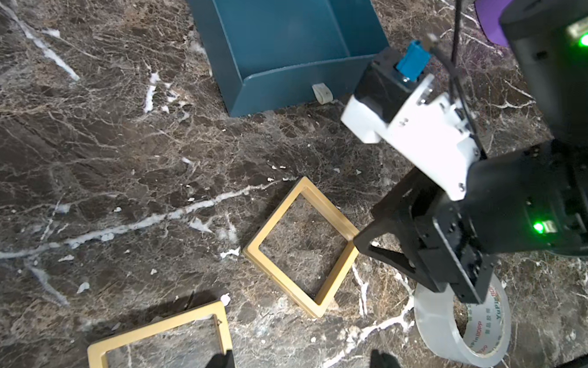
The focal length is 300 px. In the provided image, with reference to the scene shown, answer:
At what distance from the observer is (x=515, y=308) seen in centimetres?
38.0

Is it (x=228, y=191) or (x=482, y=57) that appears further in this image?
(x=482, y=57)

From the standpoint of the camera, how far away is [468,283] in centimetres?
16.6

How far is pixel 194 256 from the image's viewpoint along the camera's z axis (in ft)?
0.824

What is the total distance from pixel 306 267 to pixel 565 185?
0.673ft

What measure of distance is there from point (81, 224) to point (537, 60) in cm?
28.7

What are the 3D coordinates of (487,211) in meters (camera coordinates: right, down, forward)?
(0.108, 0.014, 0.161)

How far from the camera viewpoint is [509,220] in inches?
6.07

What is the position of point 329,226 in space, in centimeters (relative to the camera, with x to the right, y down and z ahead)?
(3.7, 4.1, 30.8)

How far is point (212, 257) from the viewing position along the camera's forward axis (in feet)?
0.841

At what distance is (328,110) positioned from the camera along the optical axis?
35.2cm

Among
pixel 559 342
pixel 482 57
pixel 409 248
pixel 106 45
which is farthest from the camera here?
pixel 482 57

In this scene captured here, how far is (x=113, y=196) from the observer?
242 millimetres

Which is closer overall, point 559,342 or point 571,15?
point 571,15

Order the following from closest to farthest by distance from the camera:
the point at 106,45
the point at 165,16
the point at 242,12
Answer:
the point at 106,45 < the point at 165,16 < the point at 242,12

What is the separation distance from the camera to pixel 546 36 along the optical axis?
0.346 ft

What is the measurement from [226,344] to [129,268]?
92mm

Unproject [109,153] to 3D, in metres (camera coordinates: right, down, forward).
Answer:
(-0.148, -0.022, 0.250)

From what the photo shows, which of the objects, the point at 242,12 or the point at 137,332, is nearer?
the point at 137,332

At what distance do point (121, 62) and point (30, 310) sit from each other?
0.194 m

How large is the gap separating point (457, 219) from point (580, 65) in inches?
3.50

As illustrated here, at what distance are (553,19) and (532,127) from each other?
1.760ft

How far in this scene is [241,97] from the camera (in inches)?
10.45
